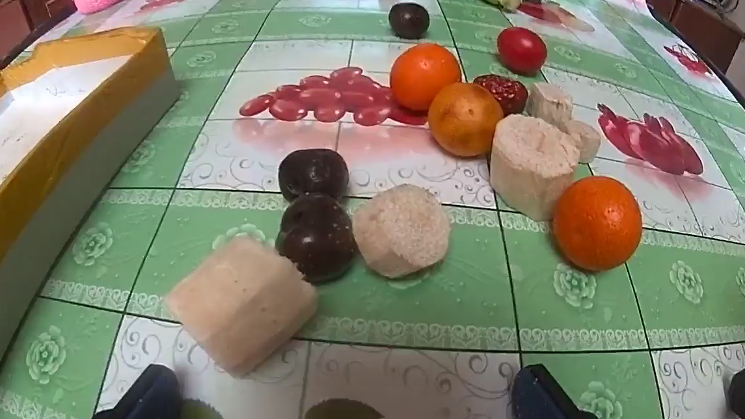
Prompt: If this image were shown on a transparent display and viewed from its front, is the tomato @ (x=522, y=51) to the right or left of the tan block @ (x=247, y=298)?
Response: Right.

Prompt: After rotating this photo by 360 degrees, is the tan block @ (x=247, y=298) to the left or right of the tomato @ (x=522, y=51)?
Response: Left.

Prompt: Applying a synthetic depth-of-field filter focused right near the lens, which would lose less detail, the tan block @ (x=247, y=298) or the tomato @ (x=522, y=51)?
Response: The tan block.

